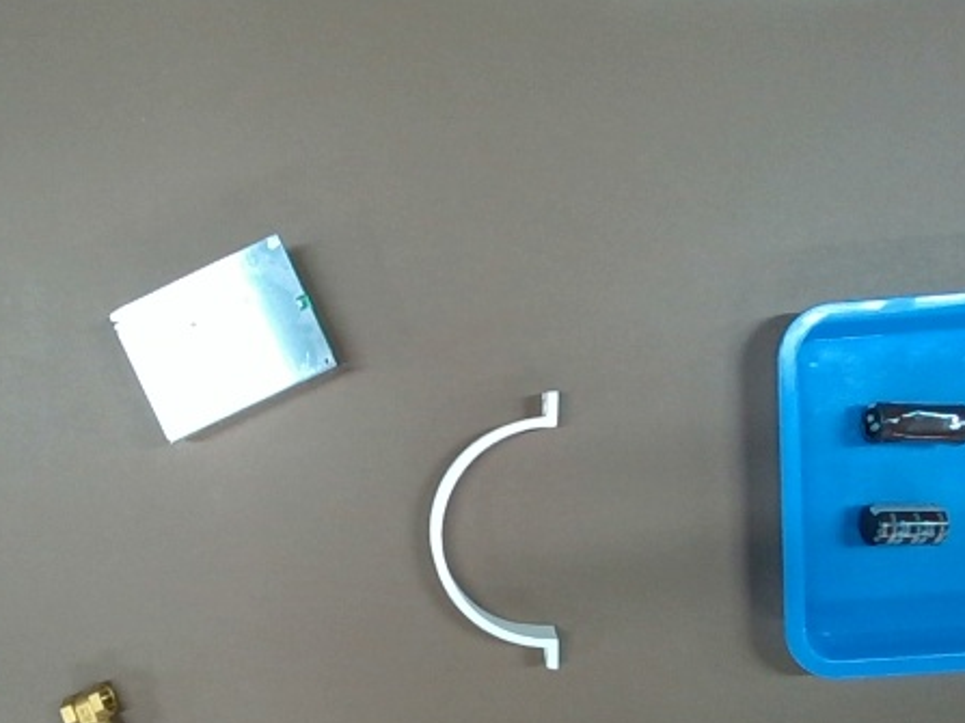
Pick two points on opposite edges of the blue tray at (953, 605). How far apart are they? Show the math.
Real size ≈ 26.0 cm
Opposite edges: (911, 298), (911, 672)
Size in pixels = 672 − 298 = 374 px
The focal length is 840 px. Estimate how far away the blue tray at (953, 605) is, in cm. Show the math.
Distance from the camera = focal length × real size / size in pixels = 840 × 26.0 / 374 = 58.4 cm
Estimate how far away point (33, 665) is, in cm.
64.8
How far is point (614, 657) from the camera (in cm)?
62.6
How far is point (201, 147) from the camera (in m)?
0.603
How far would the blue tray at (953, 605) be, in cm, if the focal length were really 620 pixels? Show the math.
Distance from the camera = focal length × real size / size in pixels = 620 × 26.0 / 374 = 43.1 cm
